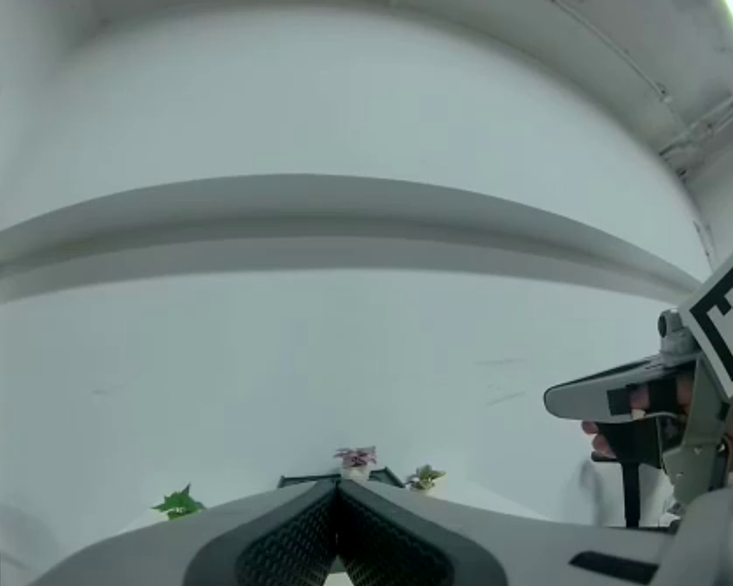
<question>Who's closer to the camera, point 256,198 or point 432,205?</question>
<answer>point 256,198</answer>
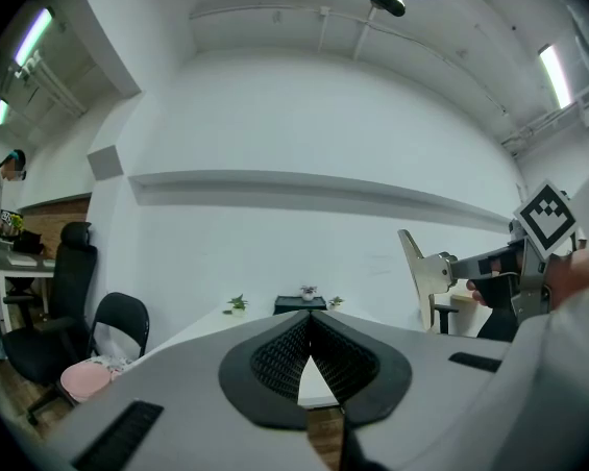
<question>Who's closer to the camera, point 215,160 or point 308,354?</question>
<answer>point 308,354</answer>
